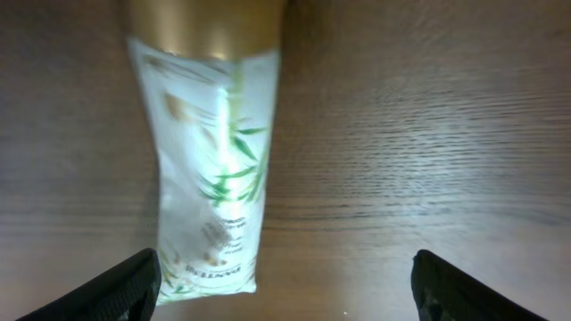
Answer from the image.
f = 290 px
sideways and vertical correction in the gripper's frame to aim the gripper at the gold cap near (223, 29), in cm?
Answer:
2.5 cm to the left; 7.0 cm up.
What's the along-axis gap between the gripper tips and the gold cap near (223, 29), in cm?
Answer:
5.7 cm.
